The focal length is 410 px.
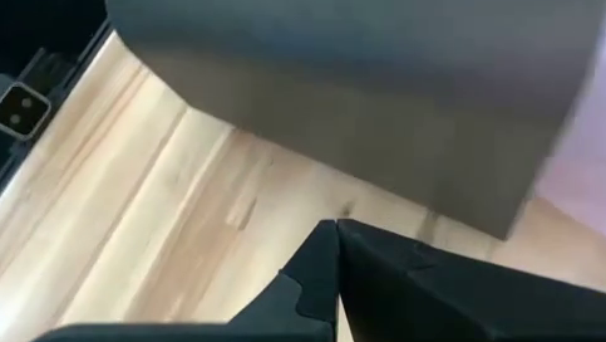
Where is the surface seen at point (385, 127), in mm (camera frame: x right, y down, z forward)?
(39, -21, 194)

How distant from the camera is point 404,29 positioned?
14.7cm

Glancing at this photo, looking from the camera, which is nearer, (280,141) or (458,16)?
(458,16)

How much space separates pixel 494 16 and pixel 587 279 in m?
0.198

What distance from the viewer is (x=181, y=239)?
0.323m

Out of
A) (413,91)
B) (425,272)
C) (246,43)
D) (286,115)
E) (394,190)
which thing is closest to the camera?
(425,272)

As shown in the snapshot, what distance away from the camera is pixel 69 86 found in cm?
41.3

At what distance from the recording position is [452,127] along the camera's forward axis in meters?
0.163

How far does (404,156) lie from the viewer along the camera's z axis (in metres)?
0.217

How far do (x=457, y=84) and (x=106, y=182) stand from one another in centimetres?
31.9

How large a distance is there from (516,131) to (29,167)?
0.421 metres

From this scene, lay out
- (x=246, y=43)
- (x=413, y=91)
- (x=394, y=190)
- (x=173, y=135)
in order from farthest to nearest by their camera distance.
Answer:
(x=173, y=135) > (x=394, y=190) > (x=246, y=43) > (x=413, y=91)

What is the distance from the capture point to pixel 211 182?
33.5 cm

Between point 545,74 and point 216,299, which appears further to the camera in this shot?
point 216,299

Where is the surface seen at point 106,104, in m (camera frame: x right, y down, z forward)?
(-0.194, -0.065, 0.394)

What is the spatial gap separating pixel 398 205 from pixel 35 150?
0.352 metres

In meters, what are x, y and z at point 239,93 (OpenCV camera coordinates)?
(-0.039, -0.048, 0.249)

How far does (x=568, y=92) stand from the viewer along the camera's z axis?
126 mm

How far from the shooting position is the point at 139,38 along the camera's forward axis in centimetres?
23.6

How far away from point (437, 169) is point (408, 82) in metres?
0.070

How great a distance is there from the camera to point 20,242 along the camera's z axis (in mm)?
360

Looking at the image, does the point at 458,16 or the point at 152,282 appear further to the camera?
the point at 152,282

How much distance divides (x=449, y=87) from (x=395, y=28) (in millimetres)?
29
